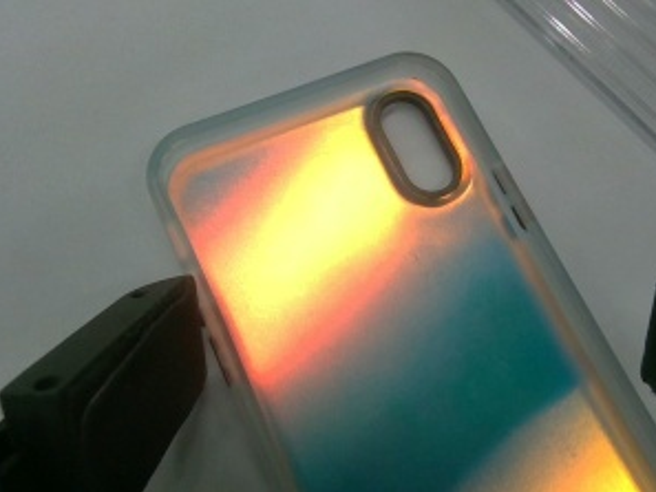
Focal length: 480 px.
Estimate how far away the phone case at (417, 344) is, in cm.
11.2
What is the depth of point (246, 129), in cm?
11.7
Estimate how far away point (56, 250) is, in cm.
10.2
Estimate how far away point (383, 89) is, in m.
0.126
